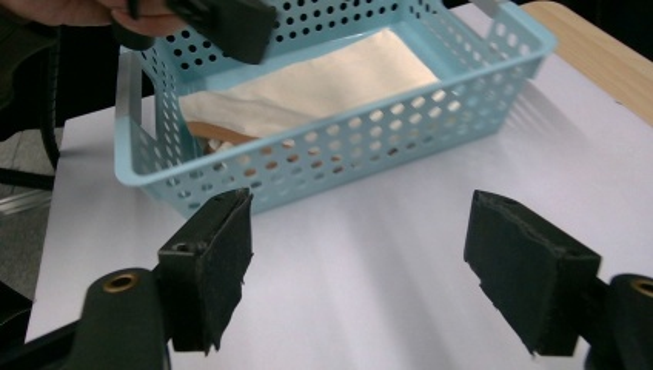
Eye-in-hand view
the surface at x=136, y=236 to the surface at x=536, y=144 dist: 13.3 in
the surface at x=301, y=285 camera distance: 9.1 in
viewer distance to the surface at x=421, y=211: 10.0 in
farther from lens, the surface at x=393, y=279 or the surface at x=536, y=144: the surface at x=536, y=144
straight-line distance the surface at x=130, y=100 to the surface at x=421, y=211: 8.9 in
